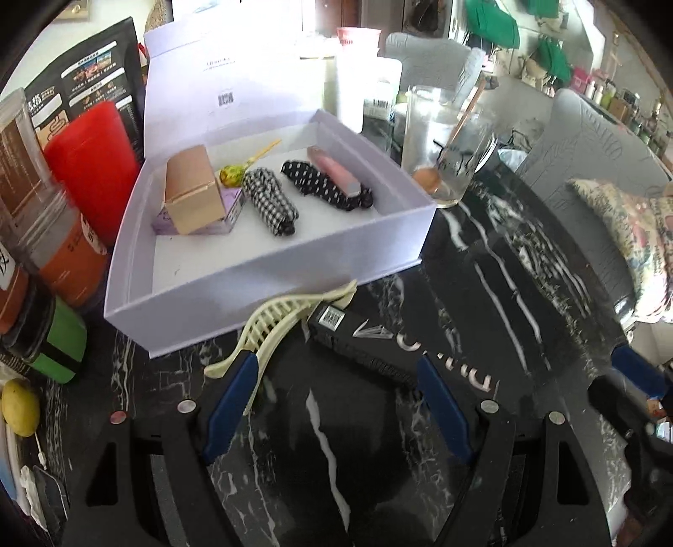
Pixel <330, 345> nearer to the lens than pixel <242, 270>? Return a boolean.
false
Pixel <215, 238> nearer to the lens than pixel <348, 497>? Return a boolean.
false
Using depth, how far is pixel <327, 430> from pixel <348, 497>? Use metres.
0.044
